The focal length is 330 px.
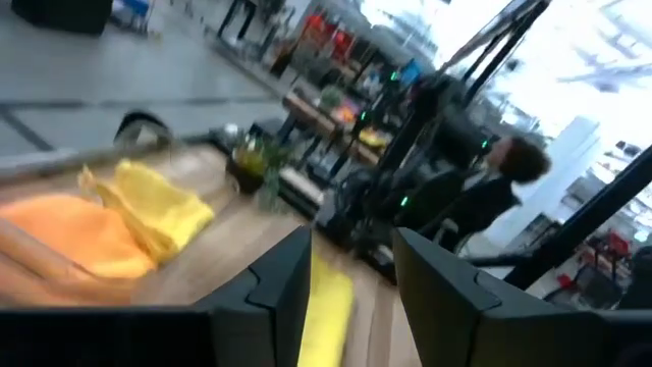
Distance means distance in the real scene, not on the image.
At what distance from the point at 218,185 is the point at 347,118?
1.40 metres

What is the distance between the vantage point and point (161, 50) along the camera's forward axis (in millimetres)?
3713

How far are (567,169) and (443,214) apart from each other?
491.6 cm

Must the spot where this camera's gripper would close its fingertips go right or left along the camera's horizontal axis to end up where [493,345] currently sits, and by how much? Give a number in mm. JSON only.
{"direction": "right", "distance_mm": 17}

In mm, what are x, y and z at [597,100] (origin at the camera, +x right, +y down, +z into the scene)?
(3386, -1077, 4099)

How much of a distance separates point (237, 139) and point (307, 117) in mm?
1053

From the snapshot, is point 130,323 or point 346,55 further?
point 346,55

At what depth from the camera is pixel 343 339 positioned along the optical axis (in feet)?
1.61

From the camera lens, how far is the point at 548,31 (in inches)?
150.09

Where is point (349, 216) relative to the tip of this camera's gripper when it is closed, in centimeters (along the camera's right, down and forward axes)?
(3.8, 4.7, 61.3)

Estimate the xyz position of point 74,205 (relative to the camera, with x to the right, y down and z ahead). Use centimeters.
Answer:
(-26.9, 2.0, 34.7)

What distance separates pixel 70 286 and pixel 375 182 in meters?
0.51

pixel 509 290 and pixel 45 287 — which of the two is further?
pixel 45 287

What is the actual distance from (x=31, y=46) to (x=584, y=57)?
526.5cm

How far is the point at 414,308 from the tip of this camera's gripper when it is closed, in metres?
0.03

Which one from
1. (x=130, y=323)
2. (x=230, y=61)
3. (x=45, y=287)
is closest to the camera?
(x=130, y=323)

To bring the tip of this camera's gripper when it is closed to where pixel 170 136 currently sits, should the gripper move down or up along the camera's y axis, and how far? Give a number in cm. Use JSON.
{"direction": "up", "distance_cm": 11.4}

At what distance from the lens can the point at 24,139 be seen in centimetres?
157.3

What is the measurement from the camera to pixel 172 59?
3.67m

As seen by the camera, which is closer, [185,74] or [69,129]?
[69,129]

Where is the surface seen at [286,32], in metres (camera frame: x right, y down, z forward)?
(-0.636, -2.372, 5.064)

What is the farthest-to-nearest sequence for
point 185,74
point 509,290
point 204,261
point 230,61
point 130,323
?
1. point 230,61
2. point 185,74
3. point 204,261
4. point 509,290
5. point 130,323

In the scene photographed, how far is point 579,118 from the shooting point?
4182mm

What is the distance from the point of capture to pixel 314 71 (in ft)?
16.65

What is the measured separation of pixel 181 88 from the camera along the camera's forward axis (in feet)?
10.52

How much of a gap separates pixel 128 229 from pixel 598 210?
753 millimetres

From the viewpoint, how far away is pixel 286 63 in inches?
204.09
